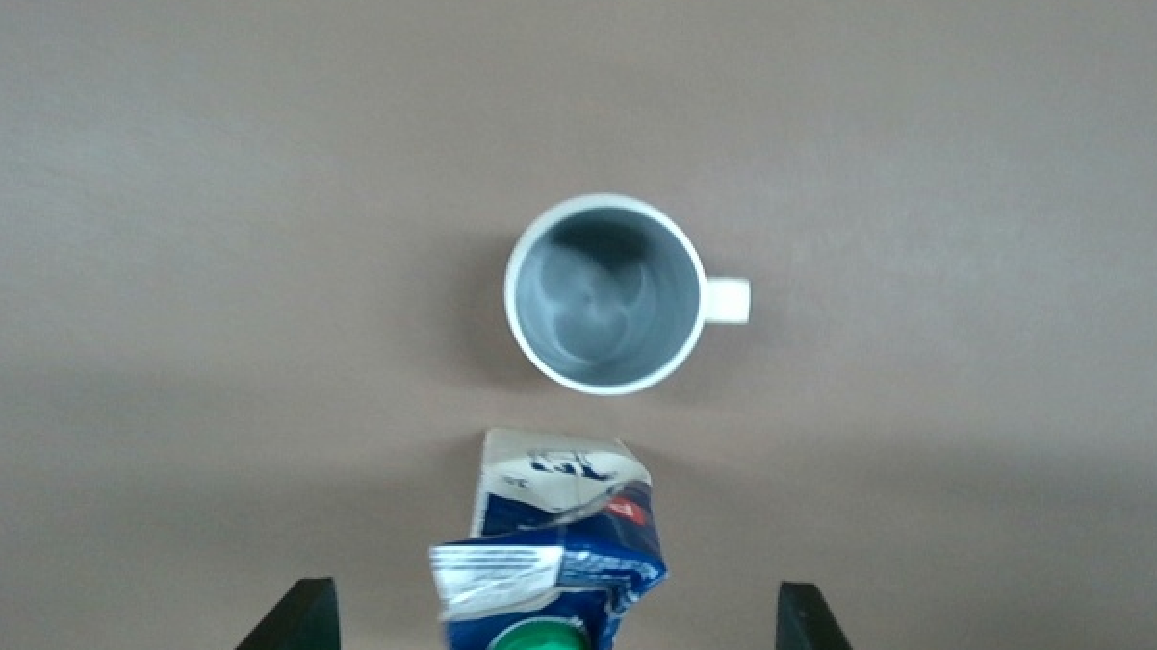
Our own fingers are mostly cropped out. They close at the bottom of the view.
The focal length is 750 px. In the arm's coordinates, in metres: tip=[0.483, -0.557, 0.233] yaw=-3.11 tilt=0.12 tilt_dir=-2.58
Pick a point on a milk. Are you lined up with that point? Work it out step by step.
Milk: at (543, 631)
Where the gripper would land: (550, 557)
Offset right in the image ~ -0.003 m
Offset up in the image ~ -0.020 m
Image right, in the arm's axes = (cos(yaw), sin(yaw)) = (cos(-3.11), sin(-3.11)) = (-1.000, -0.032)
Image up, in the arm's axes = (-sin(yaw), cos(yaw)) = (0.032, -1.000)
Move = offset right * image right + offset up * image up = -0.003 * (-1.000, -0.032) + (-0.020) * (0.032, -1.000) = (0.002, 0.020) m
Goal = tip + move = (0.483, -0.557) + (0.002, 0.020) = (0.485, -0.537) m
Length of the move = sqrt(0.002**2 + 0.020**2) = 0.02010 m
Lined up (within 0.02 m)? 0.02010 >= 0.02, so no
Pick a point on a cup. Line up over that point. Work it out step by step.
Cup: at (603, 291)
Where the gripper would land: (550, 557)
Offset right in the image ~ 0.035 m
Offset up in the image ~ 0.087 m
Image right, in the arm's axes = (cos(yaw), sin(yaw)) = (cos(-3.11), sin(-3.11)) = (-1.000, -0.032)
Image up, in the arm's axes = (-sin(yaw), cos(yaw)) = (0.032, -1.000)
Move = offset right * image right + offset up * image up = 0.035 * (-1.000, -0.032) + 0.087 * (0.032, -1.000) = (-0.032, -0.088) m
Goal = tip + move = (0.483, -0.557) + (-0.032, -0.088) = (0.451, -0.645) m
Length of the move = sqrt((-0.032)**2 + (-0.088)**2) = 0.094 m
Lined up before moving (within 0.02 m)? 0.094 >= 0.02, so no
